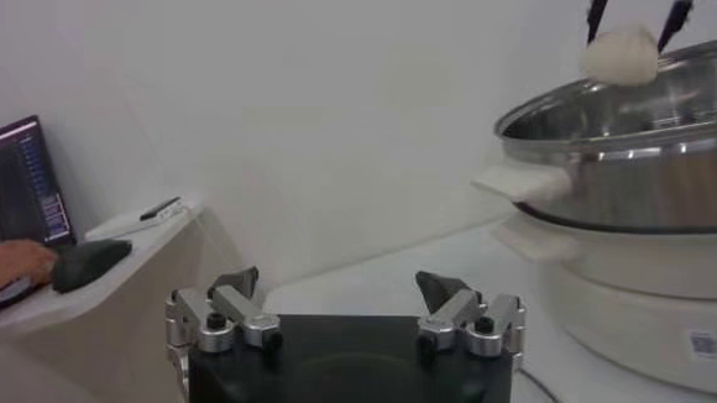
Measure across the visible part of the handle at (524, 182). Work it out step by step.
Real span ≈ 8.3 cm
Edges: (478, 176), (570, 189)
Span in the image = sqrt((570 - 478)^2 + (189 - 176)^2) = 93 px
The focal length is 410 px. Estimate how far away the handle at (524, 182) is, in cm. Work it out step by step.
Depth = focal length * real span / span in the image = 410 * 8.3 / 93 = 36.6 cm
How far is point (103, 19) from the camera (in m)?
0.698
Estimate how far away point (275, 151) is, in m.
0.727
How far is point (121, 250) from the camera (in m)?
0.535
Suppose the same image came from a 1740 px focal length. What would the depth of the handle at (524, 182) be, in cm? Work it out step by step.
Depth = focal length * real span / span in the image = 1740 * 8.3 / 93 = 155.3 cm
